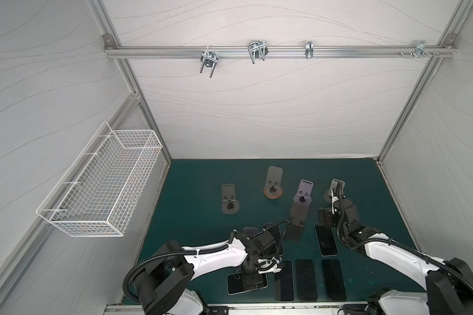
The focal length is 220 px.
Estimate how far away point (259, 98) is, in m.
0.982
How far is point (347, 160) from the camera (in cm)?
129.9
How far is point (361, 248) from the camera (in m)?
0.629
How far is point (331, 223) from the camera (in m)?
0.817
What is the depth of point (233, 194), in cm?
99.4
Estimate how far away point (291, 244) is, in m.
0.923
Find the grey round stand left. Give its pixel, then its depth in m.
(230, 206), 1.059 m
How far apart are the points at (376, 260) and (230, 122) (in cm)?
84.6
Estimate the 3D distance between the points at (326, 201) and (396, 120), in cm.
53.0
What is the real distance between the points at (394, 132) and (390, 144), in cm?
7.5
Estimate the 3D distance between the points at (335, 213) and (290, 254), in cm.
30.7
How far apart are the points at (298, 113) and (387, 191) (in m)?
0.596
